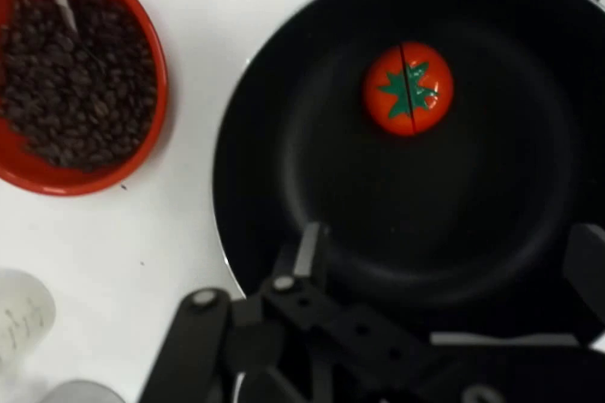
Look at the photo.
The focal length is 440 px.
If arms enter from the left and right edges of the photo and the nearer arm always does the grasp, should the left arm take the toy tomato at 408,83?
no
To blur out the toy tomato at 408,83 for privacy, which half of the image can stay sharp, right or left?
left
